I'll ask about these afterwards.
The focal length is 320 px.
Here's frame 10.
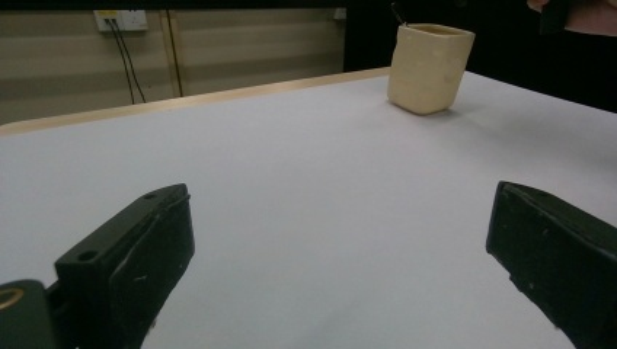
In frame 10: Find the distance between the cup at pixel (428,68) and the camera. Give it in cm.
around 41.4 centimetres
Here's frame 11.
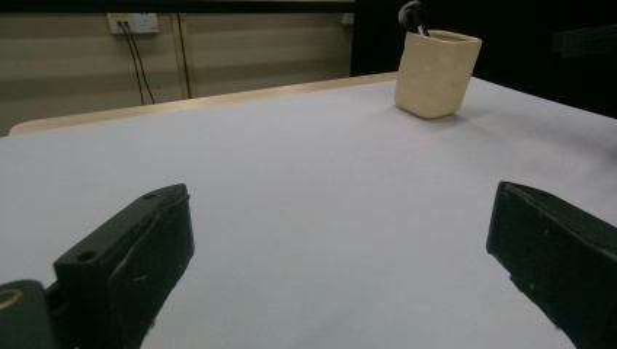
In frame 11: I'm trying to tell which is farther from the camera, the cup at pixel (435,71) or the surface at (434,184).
the cup at pixel (435,71)
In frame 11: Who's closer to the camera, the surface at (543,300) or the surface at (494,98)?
the surface at (543,300)
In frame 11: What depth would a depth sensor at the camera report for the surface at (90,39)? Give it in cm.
around 118.4 centimetres
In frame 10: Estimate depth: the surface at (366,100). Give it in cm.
around 49.5 centimetres
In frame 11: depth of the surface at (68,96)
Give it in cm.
around 122.4 centimetres
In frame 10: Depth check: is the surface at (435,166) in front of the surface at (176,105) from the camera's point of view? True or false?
true
